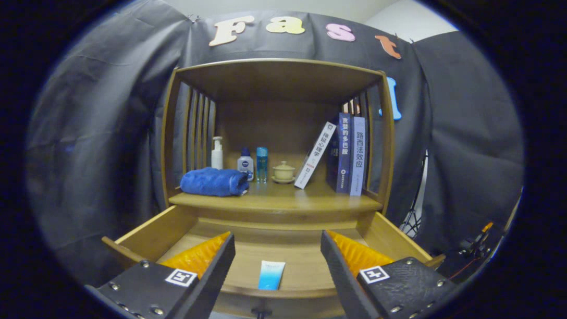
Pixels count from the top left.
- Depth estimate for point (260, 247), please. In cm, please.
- Somewhere near 37.6 centimetres.
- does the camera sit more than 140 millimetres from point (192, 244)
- Yes
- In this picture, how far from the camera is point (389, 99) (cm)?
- Maybe 34.6 centimetres.
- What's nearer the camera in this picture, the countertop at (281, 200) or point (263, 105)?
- It's the countertop at (281, 200).
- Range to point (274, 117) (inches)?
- Point (274, 117) sits about 27.0 inches away.
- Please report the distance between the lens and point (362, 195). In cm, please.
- Estimated at 44.8 centimetres.
